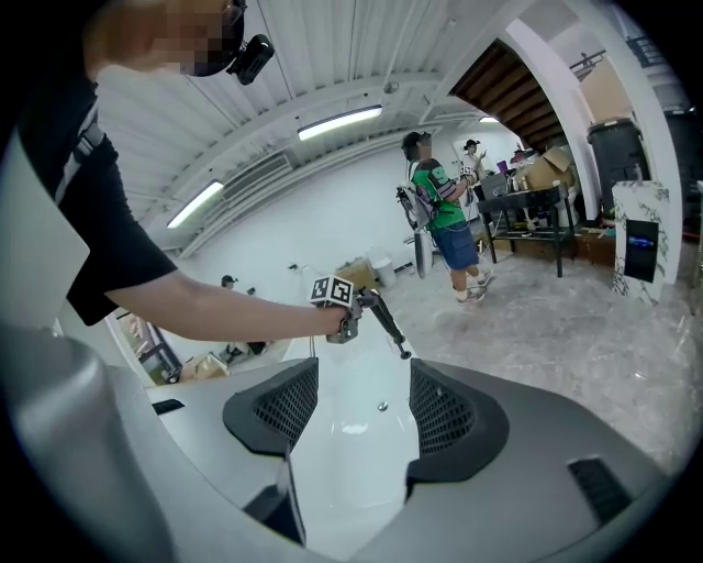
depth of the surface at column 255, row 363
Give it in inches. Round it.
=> about 93 inches
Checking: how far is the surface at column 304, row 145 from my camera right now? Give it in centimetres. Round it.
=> about 233 centimetres
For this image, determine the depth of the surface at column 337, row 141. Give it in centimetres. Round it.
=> about 259 centimetres
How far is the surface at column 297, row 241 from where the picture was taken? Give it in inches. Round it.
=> about 123 inches
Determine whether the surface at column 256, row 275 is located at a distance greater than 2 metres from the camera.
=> yes
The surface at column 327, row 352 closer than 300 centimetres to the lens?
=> yes
